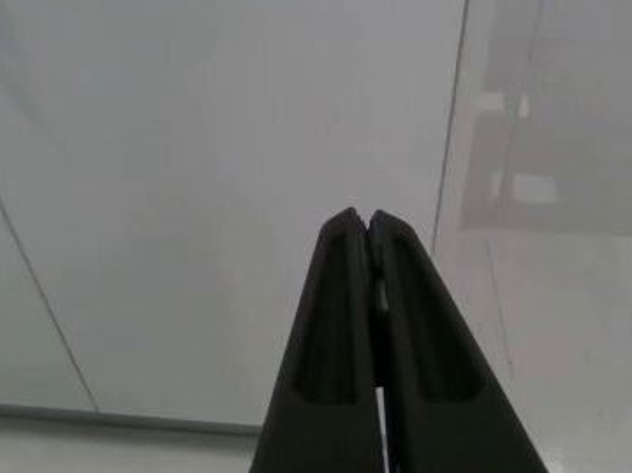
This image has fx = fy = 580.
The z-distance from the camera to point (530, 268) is 1004 millimeters.
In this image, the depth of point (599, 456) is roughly 767 millimeters.
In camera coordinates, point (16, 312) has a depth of 630 millimeters.
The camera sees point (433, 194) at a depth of 456 millimeters.
